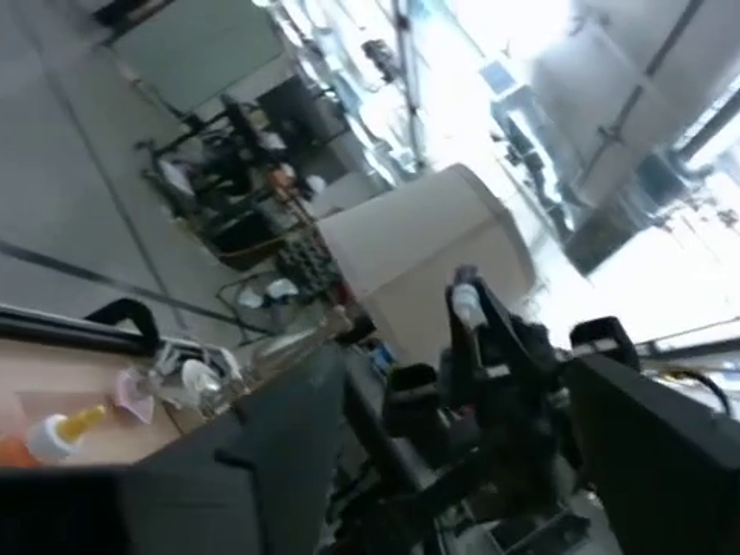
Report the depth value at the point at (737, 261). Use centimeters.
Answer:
The depth is 307.3 cm.
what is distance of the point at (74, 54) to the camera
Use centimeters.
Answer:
About 377.3 cm.
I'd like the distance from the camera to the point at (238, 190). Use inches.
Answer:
155.6 in or so.
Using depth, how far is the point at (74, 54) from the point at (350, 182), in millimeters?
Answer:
Somewhere around 2151 mm.
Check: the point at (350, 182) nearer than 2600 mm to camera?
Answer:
Nope.
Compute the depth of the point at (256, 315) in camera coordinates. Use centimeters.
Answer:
Depth: 373.8 cm.
